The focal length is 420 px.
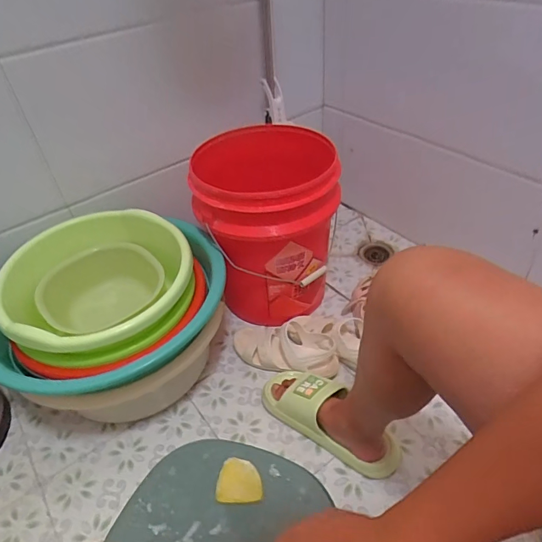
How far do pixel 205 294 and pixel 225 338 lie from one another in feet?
0.643

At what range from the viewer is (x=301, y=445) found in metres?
0.796

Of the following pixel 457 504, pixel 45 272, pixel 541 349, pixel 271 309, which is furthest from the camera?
pixel 271 309

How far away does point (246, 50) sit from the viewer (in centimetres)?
97.6

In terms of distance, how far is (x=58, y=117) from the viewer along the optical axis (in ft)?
2.826

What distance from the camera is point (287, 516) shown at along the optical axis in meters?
0.445

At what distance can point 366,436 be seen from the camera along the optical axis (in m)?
0.704

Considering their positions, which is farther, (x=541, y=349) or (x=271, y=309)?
(x=271, y=309)

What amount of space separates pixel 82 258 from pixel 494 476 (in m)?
0.839

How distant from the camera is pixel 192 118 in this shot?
4.368 ft

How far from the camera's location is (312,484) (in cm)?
46.2

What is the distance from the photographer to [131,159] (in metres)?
0.956

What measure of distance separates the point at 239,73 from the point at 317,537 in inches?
41.18

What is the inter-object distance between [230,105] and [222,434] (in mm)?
929

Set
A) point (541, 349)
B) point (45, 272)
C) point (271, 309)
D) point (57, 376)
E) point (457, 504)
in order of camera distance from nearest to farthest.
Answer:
point (457, 504), point (541, 349), point (57, 376), point (45, 272), point (271, 309)

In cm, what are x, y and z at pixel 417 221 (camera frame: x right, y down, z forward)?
(45.9, -15.4, 130.8)

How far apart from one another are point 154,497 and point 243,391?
17.15 inches

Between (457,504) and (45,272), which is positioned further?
(45,272)

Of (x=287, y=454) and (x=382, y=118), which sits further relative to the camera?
(x=382, y=118)

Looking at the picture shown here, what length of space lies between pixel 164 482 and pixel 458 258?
15.91 inches

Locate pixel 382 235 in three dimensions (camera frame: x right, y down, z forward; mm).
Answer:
(345, -110, 1299)

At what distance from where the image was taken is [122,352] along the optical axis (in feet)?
2.405

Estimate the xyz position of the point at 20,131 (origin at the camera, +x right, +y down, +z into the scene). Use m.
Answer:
(-0.533, -0.295, 0.887)
